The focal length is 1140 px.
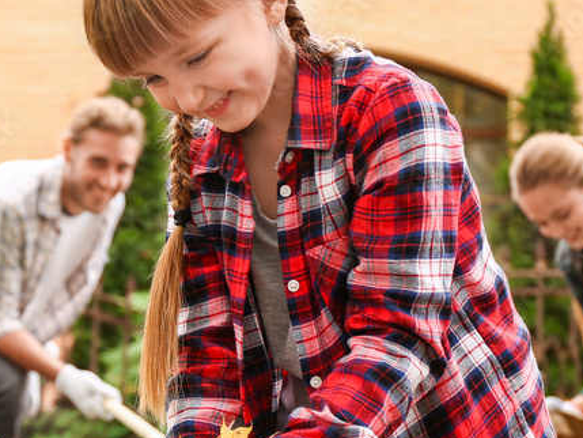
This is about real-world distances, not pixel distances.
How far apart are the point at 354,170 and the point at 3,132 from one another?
7.13m

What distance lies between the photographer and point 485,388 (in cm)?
180

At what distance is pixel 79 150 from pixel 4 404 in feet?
3.40

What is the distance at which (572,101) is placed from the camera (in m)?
7.61

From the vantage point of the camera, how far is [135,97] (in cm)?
692

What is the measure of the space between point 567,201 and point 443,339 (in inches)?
84.2

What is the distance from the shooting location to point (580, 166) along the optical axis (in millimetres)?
3730

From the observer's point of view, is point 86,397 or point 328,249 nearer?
point 328,249

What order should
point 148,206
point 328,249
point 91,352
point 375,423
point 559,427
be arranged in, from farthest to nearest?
point 148,206, point 91,352, point 559,427, point 328,249, point 375,423

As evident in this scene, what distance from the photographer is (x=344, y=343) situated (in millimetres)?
1792

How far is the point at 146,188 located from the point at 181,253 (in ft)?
17.4

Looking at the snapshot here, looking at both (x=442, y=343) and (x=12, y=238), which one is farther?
(x=12, y=238)

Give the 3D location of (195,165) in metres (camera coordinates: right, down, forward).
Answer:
(-0.17, -0.09, 1.96)

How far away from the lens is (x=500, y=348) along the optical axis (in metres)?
1.86

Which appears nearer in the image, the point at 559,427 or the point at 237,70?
the point at 237,70

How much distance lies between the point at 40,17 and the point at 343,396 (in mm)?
7594

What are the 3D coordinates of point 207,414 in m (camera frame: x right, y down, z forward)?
(-0.14, 0.32, 1.83)

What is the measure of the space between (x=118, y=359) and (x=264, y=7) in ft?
14.6

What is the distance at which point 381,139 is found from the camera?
1.73 m

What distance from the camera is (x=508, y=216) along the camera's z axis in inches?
282

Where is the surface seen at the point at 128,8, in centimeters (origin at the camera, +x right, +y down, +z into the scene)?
(-23, -30, 163)

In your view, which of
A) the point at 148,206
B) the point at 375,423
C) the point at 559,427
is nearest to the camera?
the point at 375,423

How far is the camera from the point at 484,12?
832 centimetres
